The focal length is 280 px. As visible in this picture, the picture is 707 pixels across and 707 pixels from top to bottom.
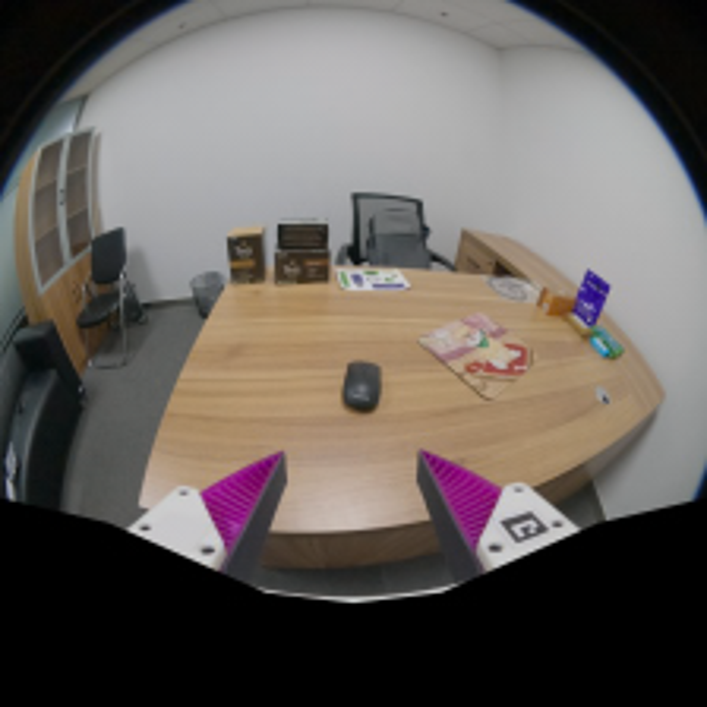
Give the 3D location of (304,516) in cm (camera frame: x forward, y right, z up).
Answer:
(28.6, -5.9, -19.7)

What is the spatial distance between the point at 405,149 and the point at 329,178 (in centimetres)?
54.6

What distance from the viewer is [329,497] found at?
309mm

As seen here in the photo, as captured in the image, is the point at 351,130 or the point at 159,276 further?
the point at 159,276

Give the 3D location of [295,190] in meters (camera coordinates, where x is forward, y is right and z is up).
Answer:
(1.563, -0.386, 1.057)

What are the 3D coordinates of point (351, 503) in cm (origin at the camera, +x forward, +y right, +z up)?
(30.5, -0.3, -18.6)

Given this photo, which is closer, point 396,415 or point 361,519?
point 361,519

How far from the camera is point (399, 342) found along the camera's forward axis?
56.3 centimetres

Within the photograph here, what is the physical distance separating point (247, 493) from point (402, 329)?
52.7 cm

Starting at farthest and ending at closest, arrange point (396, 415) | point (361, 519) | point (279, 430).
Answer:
1. point (396, 415)
2. point (279, 430)
3. point (361, 519)

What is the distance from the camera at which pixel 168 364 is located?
147.5 cm

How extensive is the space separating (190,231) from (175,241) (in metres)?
0.16

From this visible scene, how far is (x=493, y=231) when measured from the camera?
183.6 centimetres

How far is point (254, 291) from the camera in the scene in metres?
0.68

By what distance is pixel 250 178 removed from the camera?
1450 millimetres

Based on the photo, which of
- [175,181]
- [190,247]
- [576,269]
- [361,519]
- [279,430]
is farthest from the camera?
[190,247]

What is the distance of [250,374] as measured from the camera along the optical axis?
461mm

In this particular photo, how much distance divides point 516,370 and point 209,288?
1918 mm

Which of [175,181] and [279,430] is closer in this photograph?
[279,430]

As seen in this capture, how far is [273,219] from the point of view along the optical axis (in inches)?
65.54

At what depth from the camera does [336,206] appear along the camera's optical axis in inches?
65.62

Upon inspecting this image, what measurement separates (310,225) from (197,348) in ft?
1.32

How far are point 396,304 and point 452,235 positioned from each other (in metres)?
1.54
